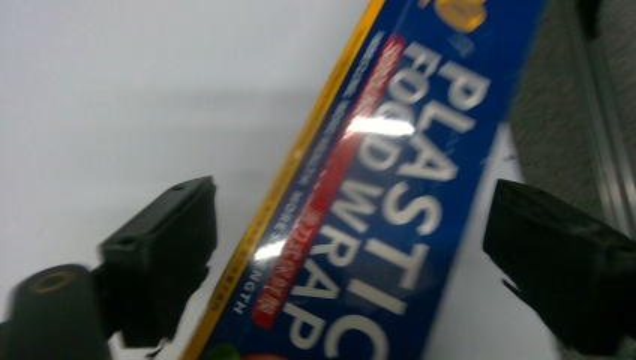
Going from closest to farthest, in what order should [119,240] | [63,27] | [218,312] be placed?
1. [119,240]
2. [218,312]
3. [63,27]

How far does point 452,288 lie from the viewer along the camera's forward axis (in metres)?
0.133

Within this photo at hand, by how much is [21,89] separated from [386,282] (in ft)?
0.603

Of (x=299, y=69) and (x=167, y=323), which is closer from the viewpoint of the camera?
(x=167, y=323)

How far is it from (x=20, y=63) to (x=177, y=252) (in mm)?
156

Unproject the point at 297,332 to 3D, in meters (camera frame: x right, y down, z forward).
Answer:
(-0.006, 0.047, 0.100)

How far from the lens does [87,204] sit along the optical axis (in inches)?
5.45

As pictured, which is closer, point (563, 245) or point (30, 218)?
point (563, 245)

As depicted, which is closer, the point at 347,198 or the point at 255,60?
the point at 347,198

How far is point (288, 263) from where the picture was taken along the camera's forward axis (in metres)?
0.105

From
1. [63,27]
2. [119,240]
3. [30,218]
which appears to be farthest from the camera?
[63,27]

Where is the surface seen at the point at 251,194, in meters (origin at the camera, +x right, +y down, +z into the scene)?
(-0.029, 0.006, 0.142)

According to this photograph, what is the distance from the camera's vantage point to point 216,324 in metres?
0.099

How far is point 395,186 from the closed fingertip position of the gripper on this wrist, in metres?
0.018

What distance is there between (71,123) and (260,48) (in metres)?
0.094

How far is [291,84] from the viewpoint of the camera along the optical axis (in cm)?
15.7

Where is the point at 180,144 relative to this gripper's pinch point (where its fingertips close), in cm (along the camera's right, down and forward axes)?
(-7.1, -2.2, 3.5)

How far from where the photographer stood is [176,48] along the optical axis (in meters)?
0.160

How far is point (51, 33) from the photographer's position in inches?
6.32

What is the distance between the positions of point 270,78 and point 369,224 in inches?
3.51

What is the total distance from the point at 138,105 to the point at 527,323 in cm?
19.4

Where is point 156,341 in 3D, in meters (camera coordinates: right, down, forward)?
(-0.034, 0.034, 0.069)

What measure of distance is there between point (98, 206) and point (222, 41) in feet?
0.315

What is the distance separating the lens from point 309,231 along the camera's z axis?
0.107 m

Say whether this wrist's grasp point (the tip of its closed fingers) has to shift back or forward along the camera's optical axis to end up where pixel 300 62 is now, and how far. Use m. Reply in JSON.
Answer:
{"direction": "forward", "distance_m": 0.048}

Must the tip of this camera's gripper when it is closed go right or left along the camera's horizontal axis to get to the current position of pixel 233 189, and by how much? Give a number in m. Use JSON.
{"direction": "left", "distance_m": 0.045}

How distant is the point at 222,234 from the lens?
13.7 centimetres
